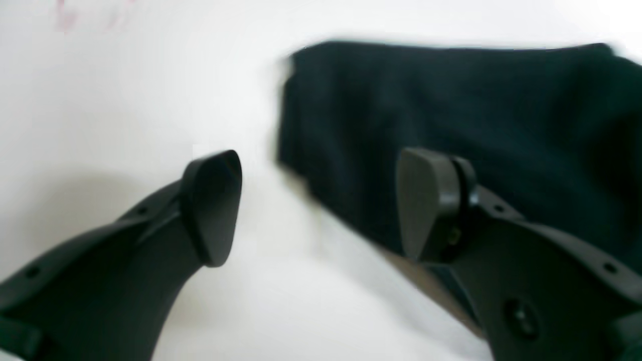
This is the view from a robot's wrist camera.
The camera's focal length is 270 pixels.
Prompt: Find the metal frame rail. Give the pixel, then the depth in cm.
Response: Not in this picture.

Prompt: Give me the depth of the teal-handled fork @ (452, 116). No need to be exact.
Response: Not in view.

